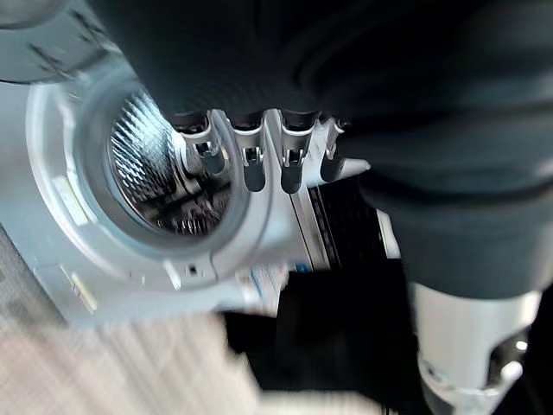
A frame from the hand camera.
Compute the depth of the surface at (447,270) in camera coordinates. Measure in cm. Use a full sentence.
In camera coordinates, the surface at (447,270) has a depth of 7.6 centimetres.
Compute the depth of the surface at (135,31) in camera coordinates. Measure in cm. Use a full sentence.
In camera coordinates, the surface at (135,31) has a depth of 6.4 centimetres.
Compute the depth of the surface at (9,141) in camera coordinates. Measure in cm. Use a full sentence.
In camera coordinates, the surface at (9,141) has a depth of 44.0 centimetres.
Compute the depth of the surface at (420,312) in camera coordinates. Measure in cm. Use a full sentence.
In camera coordinates, the surface at (420,312) has a depth of 9.5 centimetres.
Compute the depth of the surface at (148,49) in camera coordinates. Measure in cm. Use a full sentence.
In camera coordinates, the surface at (148,49) has a depth of 6.9 centimetres.
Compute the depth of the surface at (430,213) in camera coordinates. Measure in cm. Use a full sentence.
In camera coordinates, the surface at (430,213) has a depth of 6.7 centimetres.
